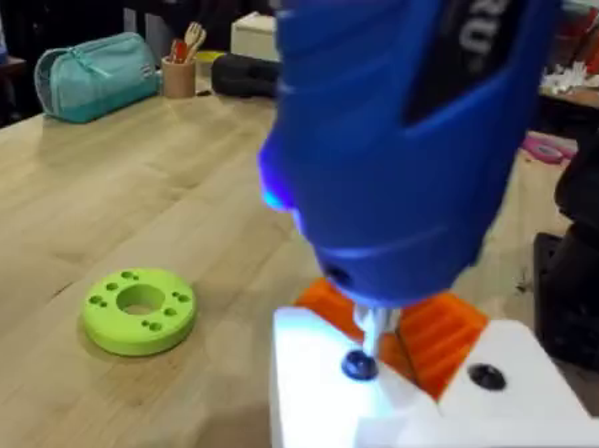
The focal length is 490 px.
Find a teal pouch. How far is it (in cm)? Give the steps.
Pixel: (94, 78)
Endpoints: (88, 42), (104, 114)
Span in the image = √((104 - 88)² + (114 - 42)²) = 74 px
True span ≈ 10.9 cm
Depth = focal length · true span / span in the image = 490 · 10.9 / 74 = 72.2 cm
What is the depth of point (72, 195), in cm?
54.9
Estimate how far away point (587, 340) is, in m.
0.390
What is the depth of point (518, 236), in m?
0.553
